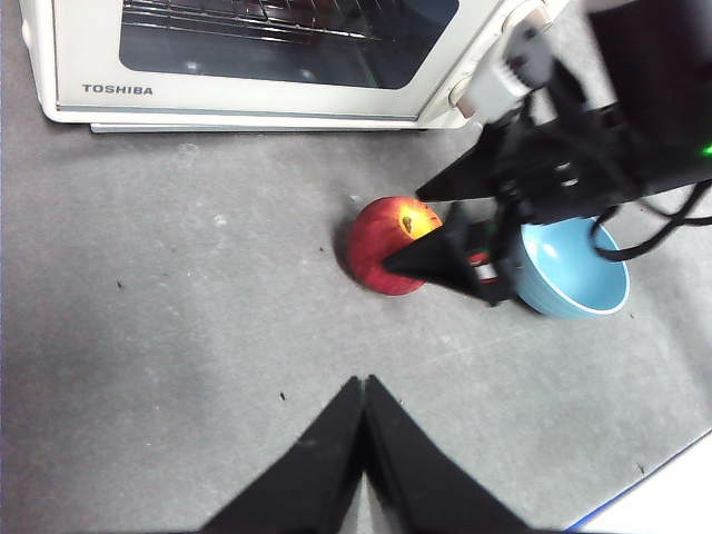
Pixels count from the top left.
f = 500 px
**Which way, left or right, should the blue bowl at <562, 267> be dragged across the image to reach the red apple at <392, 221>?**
Left.

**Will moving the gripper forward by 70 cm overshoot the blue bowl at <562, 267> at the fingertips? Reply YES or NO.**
YES.

